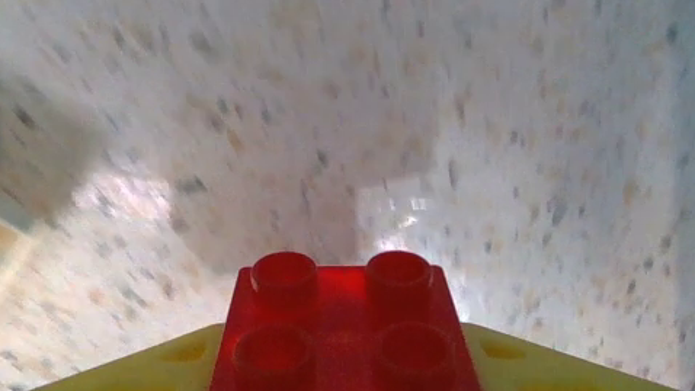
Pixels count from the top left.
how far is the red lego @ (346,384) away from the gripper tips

25 millimetres

